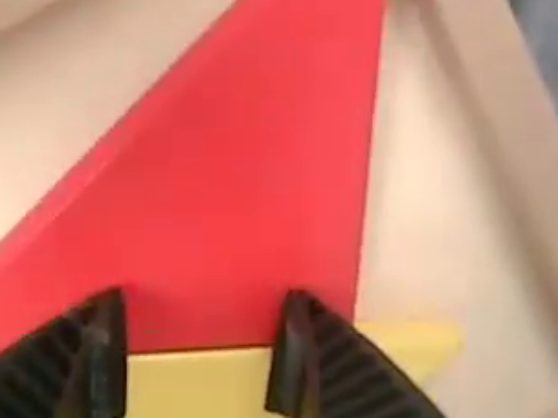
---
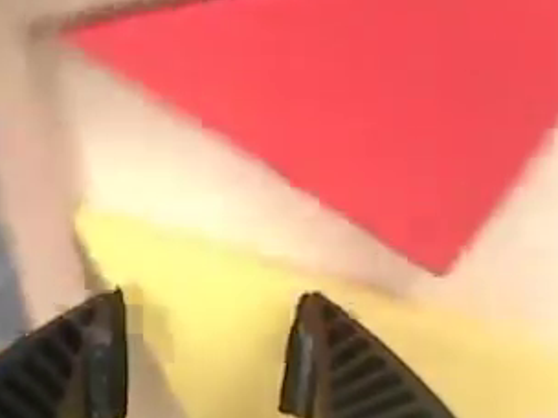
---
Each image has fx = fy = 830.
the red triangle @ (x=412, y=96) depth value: 5.0 inches
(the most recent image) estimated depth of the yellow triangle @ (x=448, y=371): 5.8 inches
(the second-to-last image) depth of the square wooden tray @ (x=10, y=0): 4.3 inches
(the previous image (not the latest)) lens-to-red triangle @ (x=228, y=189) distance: 4.9 inches
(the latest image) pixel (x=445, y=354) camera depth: 5.7 inches
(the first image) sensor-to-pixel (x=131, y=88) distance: 4.8 inches
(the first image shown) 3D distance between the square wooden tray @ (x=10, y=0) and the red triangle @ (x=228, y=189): 1.6 inches
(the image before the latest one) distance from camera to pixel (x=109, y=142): 4.7 inches
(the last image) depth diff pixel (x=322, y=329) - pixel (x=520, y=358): -1.2 inches
